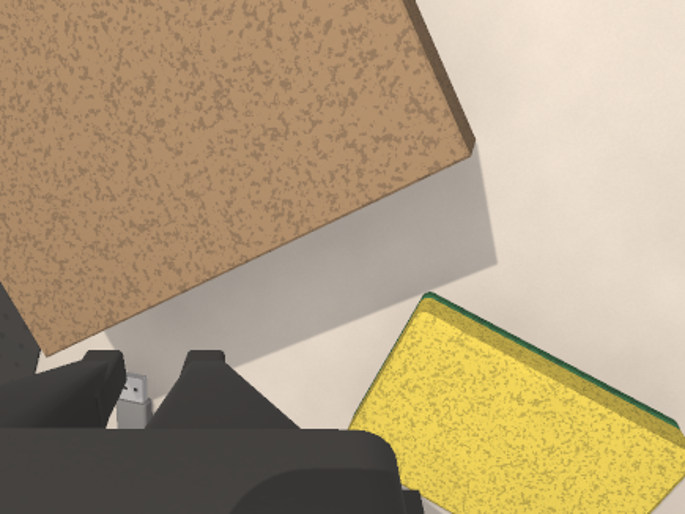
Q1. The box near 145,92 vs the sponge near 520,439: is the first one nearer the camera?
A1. yes

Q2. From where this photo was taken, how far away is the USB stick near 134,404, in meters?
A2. ~0.266 m

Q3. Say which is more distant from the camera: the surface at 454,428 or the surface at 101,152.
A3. the surface at 454,428

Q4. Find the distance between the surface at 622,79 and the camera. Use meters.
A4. ~0.202 m

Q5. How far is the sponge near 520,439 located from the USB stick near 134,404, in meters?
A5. ~0.164 m

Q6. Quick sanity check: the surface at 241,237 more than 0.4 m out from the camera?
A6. no

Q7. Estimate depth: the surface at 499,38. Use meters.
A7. ~0.206 m

